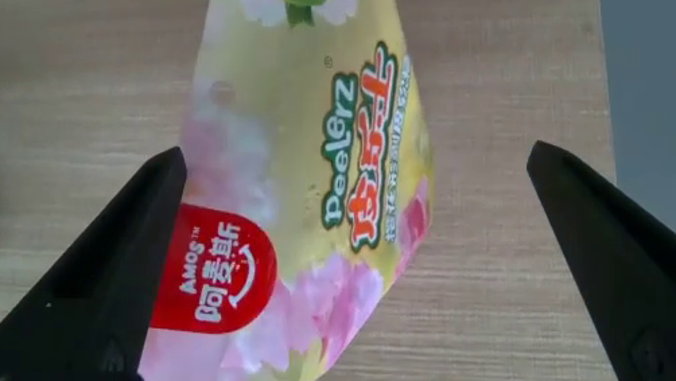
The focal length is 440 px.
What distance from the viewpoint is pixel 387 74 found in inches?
6.25

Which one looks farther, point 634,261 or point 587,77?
point 587,77

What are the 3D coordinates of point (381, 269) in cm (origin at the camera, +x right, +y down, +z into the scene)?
(1.8, 3.2, 18.0)

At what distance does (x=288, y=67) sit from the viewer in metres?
0.128

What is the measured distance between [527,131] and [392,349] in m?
0.174

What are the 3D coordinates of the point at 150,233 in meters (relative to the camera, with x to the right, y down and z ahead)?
(-0.040, 0.009, 0.092)

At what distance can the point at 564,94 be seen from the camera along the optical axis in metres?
0.308

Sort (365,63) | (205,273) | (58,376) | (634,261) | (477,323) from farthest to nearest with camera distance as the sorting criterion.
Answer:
1. (477,323)
2. (365,63)
3. (205,273)
4. (634,261)
5. (58,376)

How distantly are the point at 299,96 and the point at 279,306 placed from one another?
0.062 meters

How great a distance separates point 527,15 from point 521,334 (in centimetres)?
22.2

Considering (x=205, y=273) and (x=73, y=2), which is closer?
(x=205, y=273)

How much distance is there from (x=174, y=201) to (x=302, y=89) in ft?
0.164

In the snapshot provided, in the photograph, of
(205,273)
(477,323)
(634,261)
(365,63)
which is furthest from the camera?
(477,323)

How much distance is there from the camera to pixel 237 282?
0.392 ft

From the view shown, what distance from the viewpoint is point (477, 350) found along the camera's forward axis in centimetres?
28.5

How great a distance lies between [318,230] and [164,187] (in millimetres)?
51

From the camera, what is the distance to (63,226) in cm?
31.7

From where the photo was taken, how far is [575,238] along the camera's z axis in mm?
102

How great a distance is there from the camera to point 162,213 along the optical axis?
0.099m

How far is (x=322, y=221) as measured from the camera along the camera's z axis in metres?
0.138

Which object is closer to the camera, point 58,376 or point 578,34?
point 58,376

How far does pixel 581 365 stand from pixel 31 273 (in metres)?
0.382

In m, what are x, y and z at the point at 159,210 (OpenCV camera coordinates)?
(-0.040, 0.005, 0.097)
